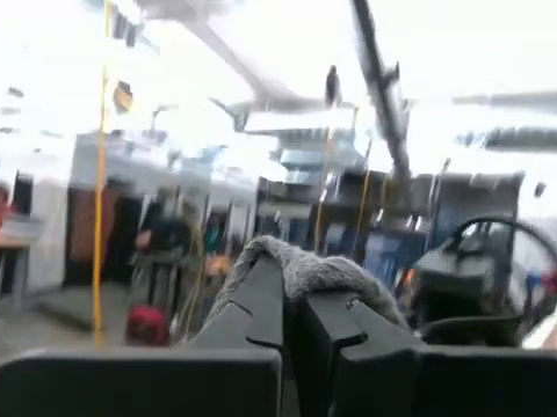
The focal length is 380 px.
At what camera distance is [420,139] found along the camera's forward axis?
13.345 feet

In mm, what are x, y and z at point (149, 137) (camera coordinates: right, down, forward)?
(-1577, -867, 4451)

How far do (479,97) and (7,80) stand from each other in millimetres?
4640

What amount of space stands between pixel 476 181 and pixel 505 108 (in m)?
0.764

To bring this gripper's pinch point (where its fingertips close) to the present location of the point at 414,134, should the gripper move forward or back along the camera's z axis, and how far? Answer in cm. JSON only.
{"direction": "forward", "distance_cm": 394.0}

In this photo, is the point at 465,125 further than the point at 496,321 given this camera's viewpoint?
Yes

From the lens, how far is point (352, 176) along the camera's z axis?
4275 millimetres

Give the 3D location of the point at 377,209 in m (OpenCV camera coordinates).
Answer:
(1.024, 0.007, 4.030)

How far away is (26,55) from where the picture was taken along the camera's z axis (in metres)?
3.442

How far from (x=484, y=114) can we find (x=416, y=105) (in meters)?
0.679

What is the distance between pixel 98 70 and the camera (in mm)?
3906

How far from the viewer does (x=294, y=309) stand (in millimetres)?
84

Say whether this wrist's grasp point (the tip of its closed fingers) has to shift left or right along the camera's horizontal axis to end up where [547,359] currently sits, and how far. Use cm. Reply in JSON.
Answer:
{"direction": "right", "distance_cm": 2.5}

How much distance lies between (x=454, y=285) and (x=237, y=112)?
14.592 feet

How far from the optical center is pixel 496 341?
13.47 inches

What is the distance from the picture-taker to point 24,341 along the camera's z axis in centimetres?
364.4

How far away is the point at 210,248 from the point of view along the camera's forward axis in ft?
15.457

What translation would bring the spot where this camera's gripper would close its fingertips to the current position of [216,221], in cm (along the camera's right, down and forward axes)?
(-79.4, 14.9, 459.9)

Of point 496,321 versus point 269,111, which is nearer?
point 496,321

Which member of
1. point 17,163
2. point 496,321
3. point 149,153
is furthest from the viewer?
point 149,153

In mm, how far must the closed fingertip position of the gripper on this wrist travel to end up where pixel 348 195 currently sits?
4222

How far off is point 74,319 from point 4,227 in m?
1.480

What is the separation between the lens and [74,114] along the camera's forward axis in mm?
3927

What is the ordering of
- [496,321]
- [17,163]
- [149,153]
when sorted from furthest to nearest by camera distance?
[149,153], [17,163], [496,321]

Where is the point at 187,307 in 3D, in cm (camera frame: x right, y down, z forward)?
(-116.1, 125.7, 466.6)

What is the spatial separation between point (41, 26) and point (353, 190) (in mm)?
3578

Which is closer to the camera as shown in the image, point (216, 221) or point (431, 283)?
point (431, 283)
